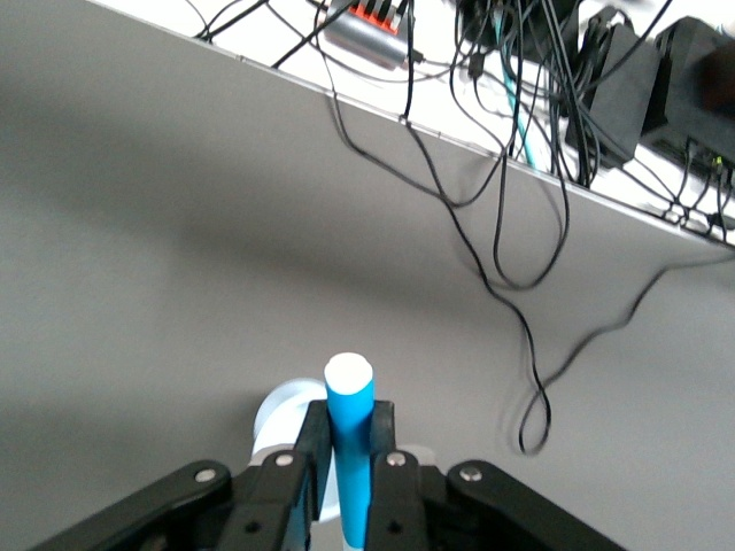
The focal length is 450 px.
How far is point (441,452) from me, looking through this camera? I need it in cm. About 45.0 centimetres
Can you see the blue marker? Yes
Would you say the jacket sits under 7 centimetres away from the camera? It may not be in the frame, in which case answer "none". none
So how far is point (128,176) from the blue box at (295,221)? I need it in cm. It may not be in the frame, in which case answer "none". none
